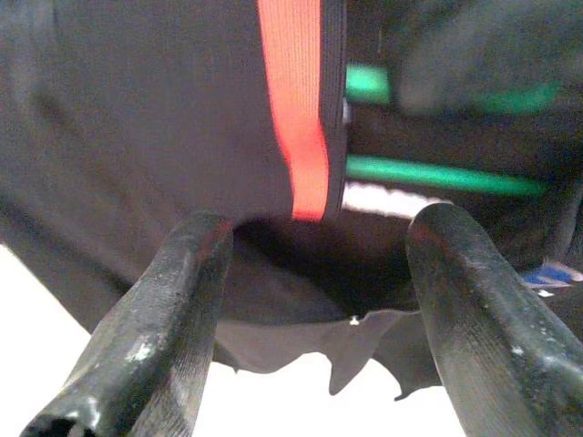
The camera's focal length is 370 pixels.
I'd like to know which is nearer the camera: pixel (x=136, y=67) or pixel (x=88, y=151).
pixel (x=136, y=67)
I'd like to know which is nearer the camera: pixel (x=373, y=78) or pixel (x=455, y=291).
pixel (x=455, y=291)
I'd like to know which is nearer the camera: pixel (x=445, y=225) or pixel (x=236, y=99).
pixel (x=445, y=225)
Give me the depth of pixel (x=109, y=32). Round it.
about 0.09 m
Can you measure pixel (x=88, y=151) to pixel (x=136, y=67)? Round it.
about 0.04 m
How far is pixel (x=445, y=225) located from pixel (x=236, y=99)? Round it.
about 0.06 m
